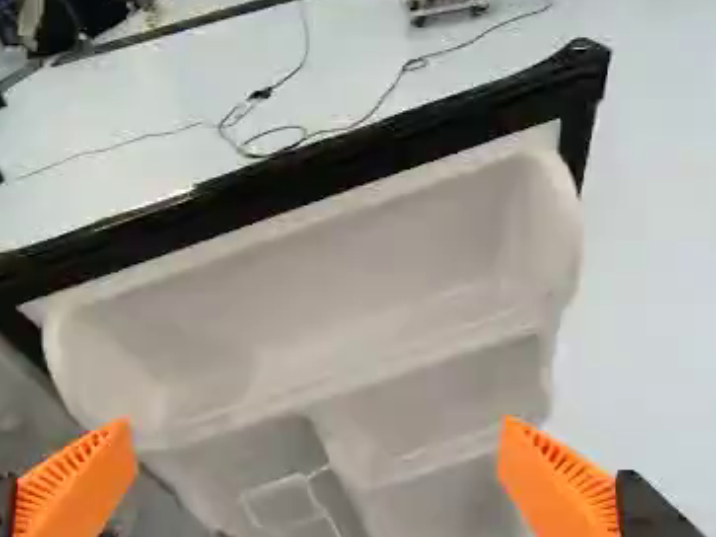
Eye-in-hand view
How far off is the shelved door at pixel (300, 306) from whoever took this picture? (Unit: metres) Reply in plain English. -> The shelved door at pixel (300, 306) has a depth from the camera of 0.366 metres.
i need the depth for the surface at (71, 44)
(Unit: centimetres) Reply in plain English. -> In this image, the depth of the surface at (71, 44) is roughly 420.0 centimetres.
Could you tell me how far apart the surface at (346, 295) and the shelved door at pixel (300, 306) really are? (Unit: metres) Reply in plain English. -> The surface at (346, 295) and the shelved door at pixel (300, 306) are 0.037 metres apart.
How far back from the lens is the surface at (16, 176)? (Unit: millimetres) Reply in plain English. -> The range from the camera to the surface at (16, 176) is 2519 millimetres.
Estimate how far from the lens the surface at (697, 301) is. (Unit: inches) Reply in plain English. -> From the viewpoint of this photo, the surface at (697, 301) is 44.6 inches away.
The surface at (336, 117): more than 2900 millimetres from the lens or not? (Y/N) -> N.
